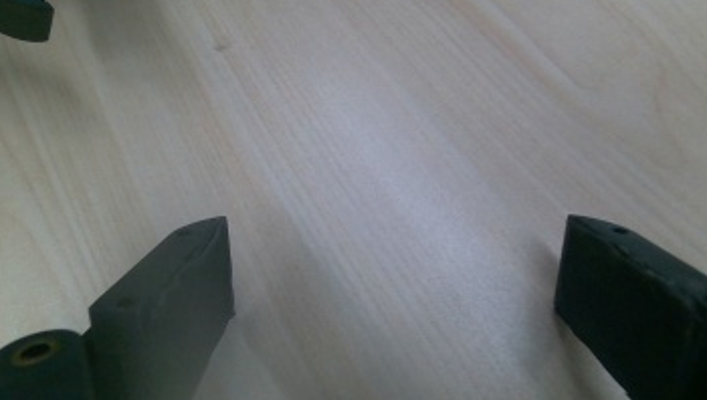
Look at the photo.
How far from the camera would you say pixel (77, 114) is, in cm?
13.9 cm
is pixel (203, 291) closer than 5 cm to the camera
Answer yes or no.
no
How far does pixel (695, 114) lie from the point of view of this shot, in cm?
12.0 cm
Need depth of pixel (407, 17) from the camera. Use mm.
143 mm
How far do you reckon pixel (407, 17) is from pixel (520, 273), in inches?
3.5 in
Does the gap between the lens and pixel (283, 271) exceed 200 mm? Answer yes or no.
no
